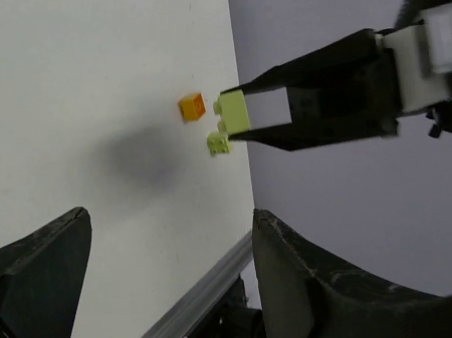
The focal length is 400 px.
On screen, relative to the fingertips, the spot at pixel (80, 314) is lower.
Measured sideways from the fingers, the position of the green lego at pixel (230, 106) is 1.6 in to the right.
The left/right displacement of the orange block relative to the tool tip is 0.6 in to the right.
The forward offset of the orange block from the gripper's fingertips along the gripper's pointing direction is 13.6 in.
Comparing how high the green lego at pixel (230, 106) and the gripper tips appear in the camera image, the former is higher.
